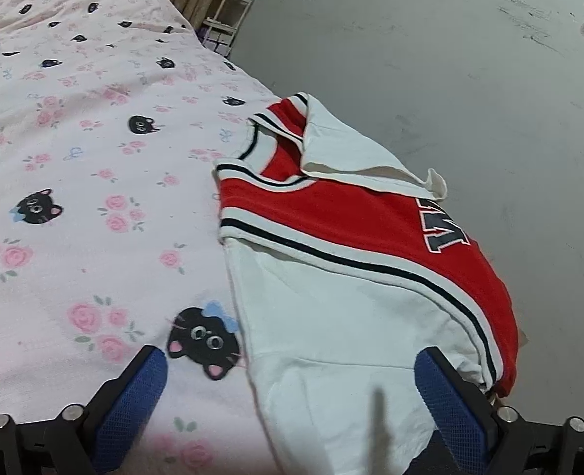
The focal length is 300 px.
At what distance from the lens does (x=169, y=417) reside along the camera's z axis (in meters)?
0.086

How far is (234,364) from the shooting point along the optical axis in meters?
0.113

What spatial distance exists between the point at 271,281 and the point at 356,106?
3.921 feet

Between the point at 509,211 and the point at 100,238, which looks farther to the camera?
the point at 509,211

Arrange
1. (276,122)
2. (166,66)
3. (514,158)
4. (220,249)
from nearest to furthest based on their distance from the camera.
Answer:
1. (220,249)
2. (276,122)
3. (166,66)
4. (514,158)

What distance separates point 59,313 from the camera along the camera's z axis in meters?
0.089

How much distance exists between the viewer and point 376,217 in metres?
0.203

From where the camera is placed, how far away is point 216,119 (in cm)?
27.7

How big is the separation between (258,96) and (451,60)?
886mm

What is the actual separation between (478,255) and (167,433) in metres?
0.231

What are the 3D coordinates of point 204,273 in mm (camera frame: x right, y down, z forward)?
(-42, 17, 139)

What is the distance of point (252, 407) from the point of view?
10.3 centimetres

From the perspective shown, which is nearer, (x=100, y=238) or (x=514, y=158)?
(x=100, y=238)

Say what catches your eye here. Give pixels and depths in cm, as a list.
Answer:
- bed (43,208): 11.8 cm

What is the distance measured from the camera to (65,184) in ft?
0.450

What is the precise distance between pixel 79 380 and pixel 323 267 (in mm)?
138

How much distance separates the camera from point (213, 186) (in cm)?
19.5

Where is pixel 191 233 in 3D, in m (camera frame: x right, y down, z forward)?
(-0.054, -0.003, 0.154)
